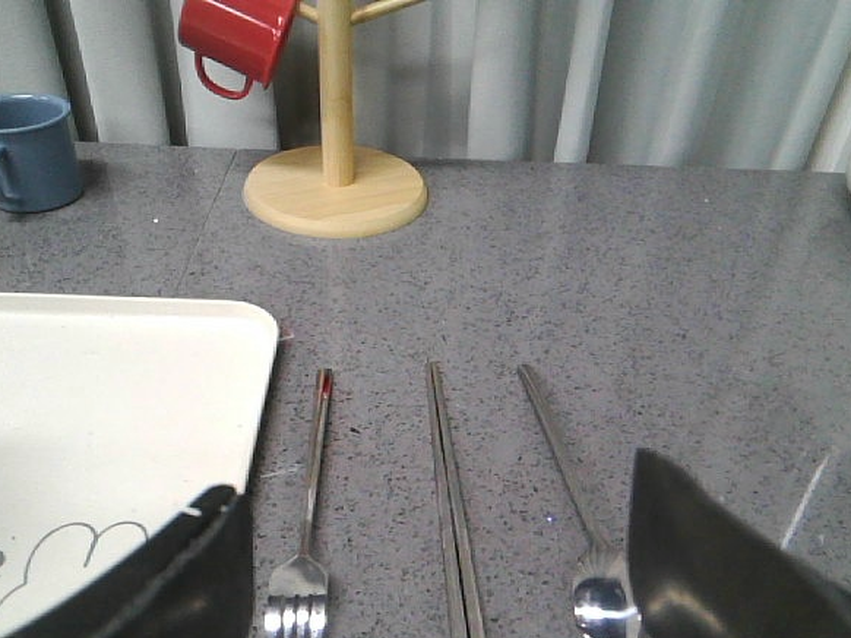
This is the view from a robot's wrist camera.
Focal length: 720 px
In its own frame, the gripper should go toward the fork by 2.4 in left and 5.2 in down.
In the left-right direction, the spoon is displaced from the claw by 2.6 in right.
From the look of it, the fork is 12.8 in from the camera.
